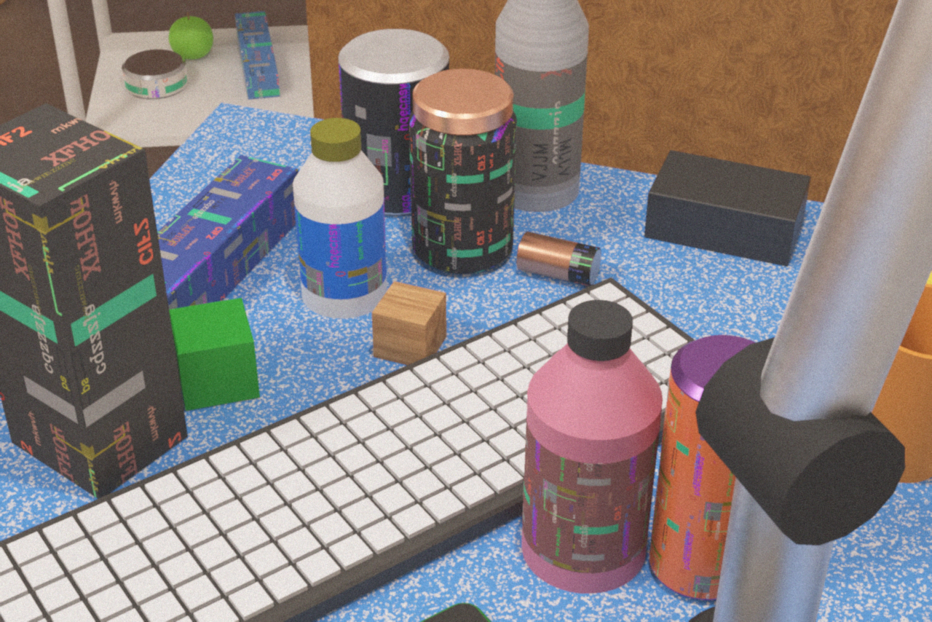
<question>Roughly how far is the battery seen at 558,258 from the box seen at 83,303 in the actual scene?
A) 331 millimetres
B) 934 millimetres
C) 556 millimetres</question>
<answer>A)</answer>
<question>Find the distance between the bottle seen at 590,455 and the cube seen at 408,323.
A) 412 millimetres
B) 799 millimetres
C) 212 millimetres</question>
<answer>C)</answer>
<question>For this image, determine the depth of the battery seen at 558,258.
A) 444 millimetres
B) 935 millimetres</question>
<answer>B)</answer>
<question>Looking at this photo, is the box seen at 83,303 or the cube seen at 408,323 farther from where the picture was taken?
A) the box
B) the cube</question>
<answer>B)</answer>
<question>Camera-to-surface at 591,454 range?
A) 1087 millimetres
B) 678 millimetres</question>
<answer>B)</answer>
<question>How far is the bottle seen at 590,455 from me, looking through this camera?
A) 679 millimetres
B) 2198 millimetres
C) 1221 millimetres
D) 377 millimetres</question>
<answer>A)</answer>
<question>How much distance separates the camera from the surface at 831,263?
A) 146 millimetres
B) 78 millimetres
C) 276 millimetres
D) 520 millimetres</question>
<answer>D)</answer>
